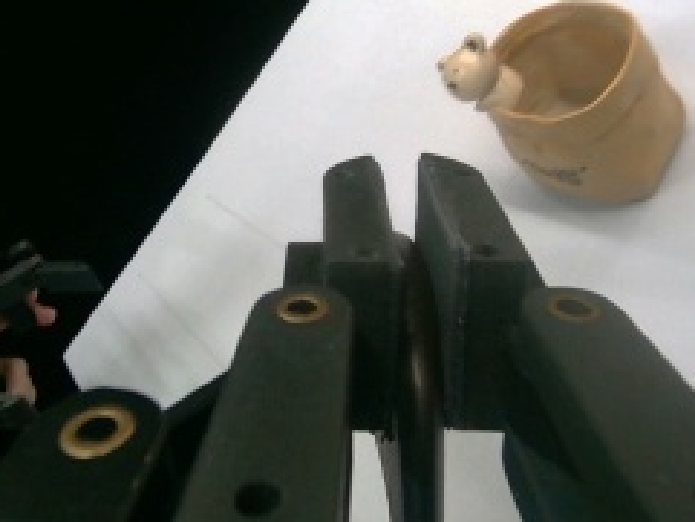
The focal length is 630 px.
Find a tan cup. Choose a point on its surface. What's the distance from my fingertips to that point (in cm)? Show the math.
Where the fingertips would meet: at (388, 214), depth ~ 11.2 cm
Tan cup: at (592, 128), depth ~ 26.5 cm
Forward = object depth - fingertip depth = 26.5 - 11.2 = 15.3 cm
Right of the fingertips ~ 9.8 cm
Down from the fingertips ~ -2.7 cm
Distance = sqrt(forward**2 + right**2 + down**2) = sqrt(15.3**2 + 9.8**2 + (-2.7)**2) = 18.4 cm
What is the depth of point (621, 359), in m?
0.065
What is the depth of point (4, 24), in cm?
104.9
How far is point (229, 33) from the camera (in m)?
1.278
